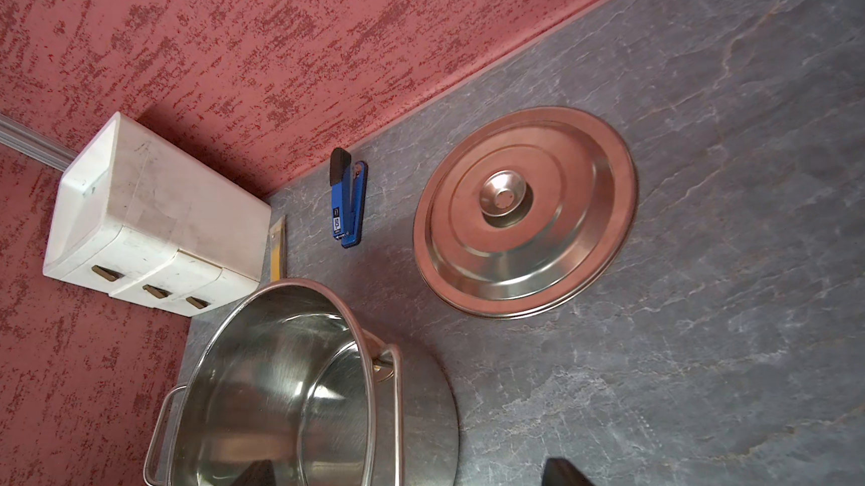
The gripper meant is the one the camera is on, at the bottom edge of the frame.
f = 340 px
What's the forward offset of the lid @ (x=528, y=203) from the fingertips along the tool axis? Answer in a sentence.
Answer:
Looking down the gripper's axis, the fingertips are behind the lid @ (x=528, y=203) by 32.1 centimeters.
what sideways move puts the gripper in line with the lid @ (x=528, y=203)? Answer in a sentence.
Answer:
Centering the tool tip on the lid @ (x=528, y=203) calls for a sideways translation of 13.8 centimeters right.
